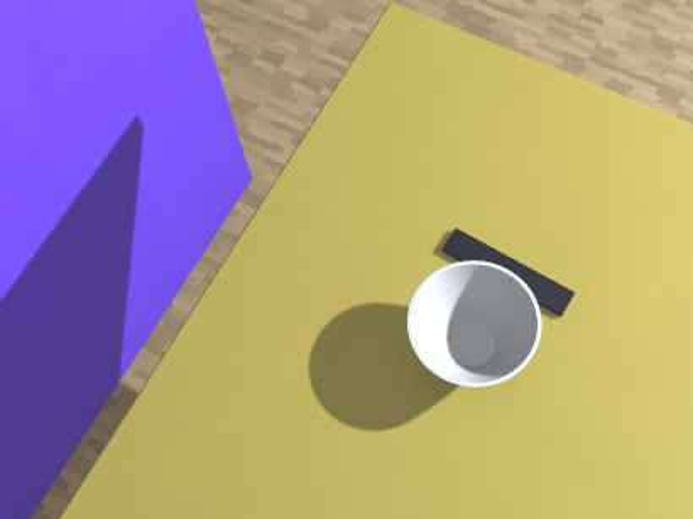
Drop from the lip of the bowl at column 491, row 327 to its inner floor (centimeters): 5.2
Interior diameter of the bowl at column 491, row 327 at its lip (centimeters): 10.2
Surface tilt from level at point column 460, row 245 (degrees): 1
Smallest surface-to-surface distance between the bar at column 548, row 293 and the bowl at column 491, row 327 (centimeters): 3.1
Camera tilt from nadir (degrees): 25
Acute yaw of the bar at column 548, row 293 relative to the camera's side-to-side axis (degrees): 33
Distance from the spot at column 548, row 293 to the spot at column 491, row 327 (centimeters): 6.0
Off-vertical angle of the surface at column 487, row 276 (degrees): 28
